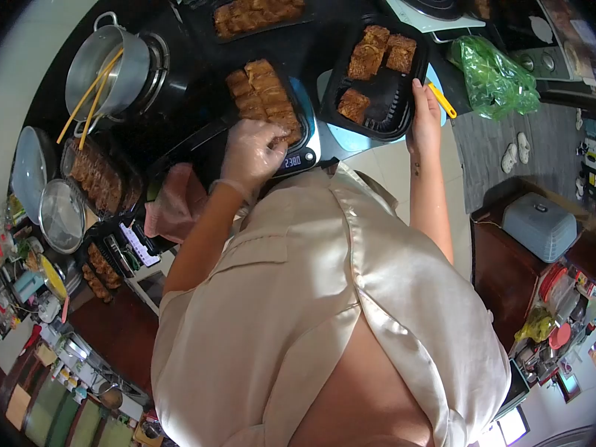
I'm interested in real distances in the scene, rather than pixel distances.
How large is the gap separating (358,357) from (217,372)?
4.34 inches

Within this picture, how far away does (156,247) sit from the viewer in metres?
0.55

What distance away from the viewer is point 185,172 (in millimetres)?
420

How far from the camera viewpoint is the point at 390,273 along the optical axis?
0.628ft

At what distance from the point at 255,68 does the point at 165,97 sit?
0.847 ft

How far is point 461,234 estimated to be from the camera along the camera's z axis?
148.8cm

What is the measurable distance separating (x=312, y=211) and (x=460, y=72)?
21.49 inches

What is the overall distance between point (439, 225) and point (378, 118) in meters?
0.20

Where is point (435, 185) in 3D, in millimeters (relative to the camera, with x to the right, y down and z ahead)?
(217, -61, 312)

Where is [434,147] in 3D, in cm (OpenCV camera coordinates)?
(20.6, -11.7, 29.1)

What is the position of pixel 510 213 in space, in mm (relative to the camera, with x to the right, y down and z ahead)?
(1273, -69, 928)

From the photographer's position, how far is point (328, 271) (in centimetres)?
19.3

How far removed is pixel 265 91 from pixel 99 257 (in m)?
0.77

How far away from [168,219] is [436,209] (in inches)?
21.31

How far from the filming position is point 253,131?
33.0 centimetres

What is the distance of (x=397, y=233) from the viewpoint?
8.40 inches

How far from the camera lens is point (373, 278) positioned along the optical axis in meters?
0.19

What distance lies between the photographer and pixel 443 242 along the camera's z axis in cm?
32.6
